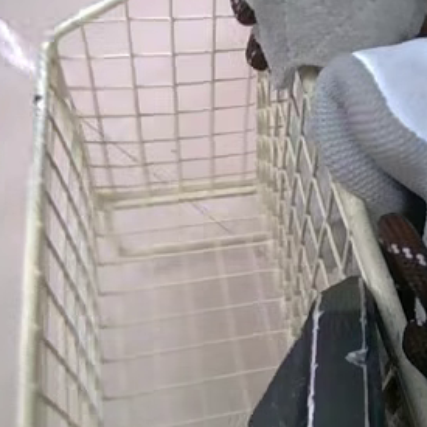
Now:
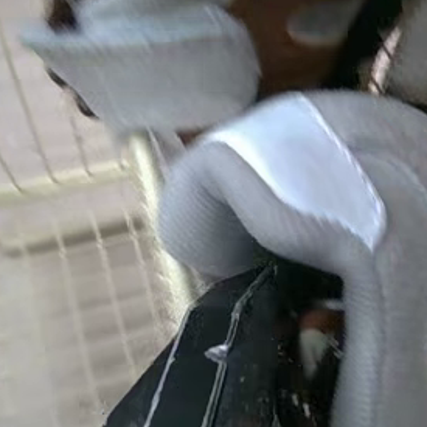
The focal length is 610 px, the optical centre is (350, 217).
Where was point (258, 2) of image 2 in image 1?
moved
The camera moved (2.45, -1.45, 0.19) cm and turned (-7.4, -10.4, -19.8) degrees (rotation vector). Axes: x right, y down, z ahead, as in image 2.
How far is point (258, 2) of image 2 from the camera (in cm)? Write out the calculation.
In image 1: it moved, so can't triangulate
Depth ~ 9.9 cm
